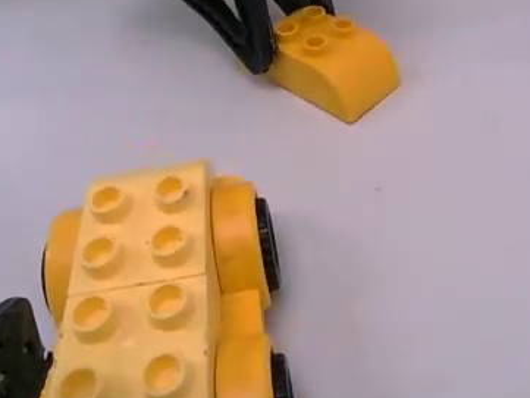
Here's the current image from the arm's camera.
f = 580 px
(1) What is the current distance between the fingertips and the block at x=334, y=62? Tell me briefly.
Solution: Distance is 13.9 centimetres.
